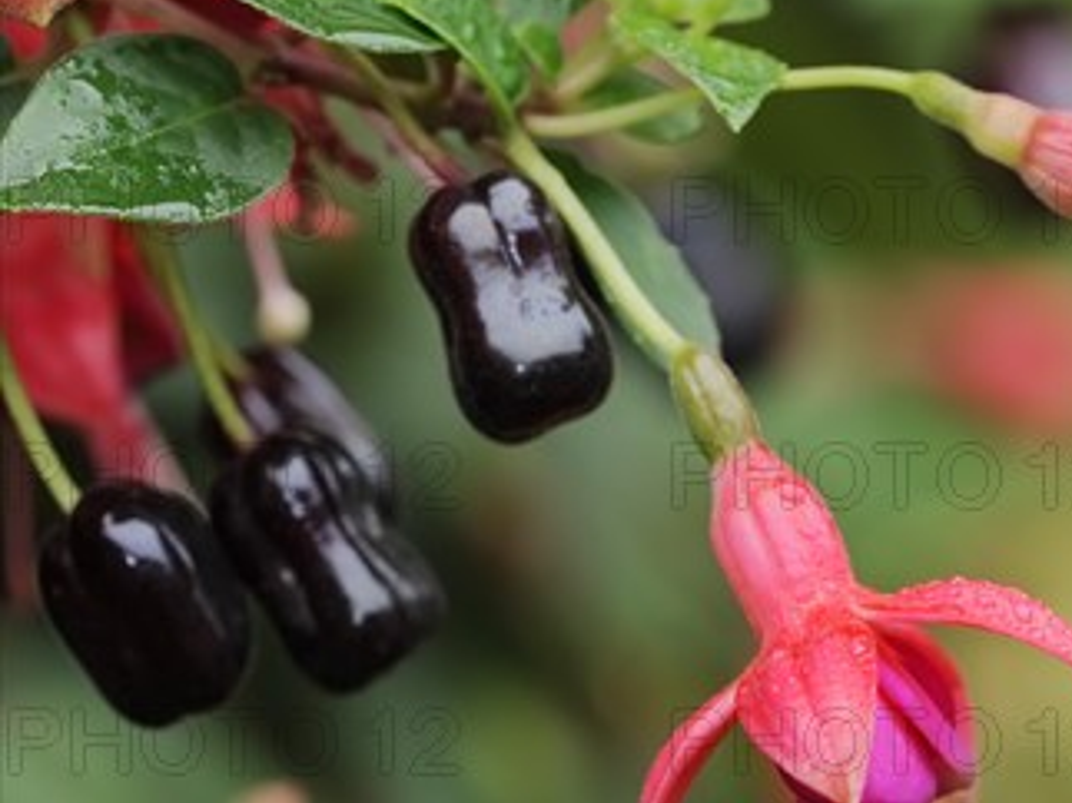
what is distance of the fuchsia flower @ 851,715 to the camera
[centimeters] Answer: The camera is 25.7 cm from the fuchsia flower @ 851,715.
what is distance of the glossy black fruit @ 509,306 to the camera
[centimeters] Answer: The camera is 25.8 cm from the glossy black fruit @ 509,306.
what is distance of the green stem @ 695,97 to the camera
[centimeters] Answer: The camera is 27.1 cm from the green stem @ 695,97.
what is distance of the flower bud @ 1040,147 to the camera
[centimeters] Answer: The camera is 26.6 cm from the flower bud @ 1040,147.
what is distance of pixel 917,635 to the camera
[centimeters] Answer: The camera is 26.5 cm from pixel 917,635.
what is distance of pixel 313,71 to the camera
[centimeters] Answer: The camera is 27.0 cm from pixel 313,71.
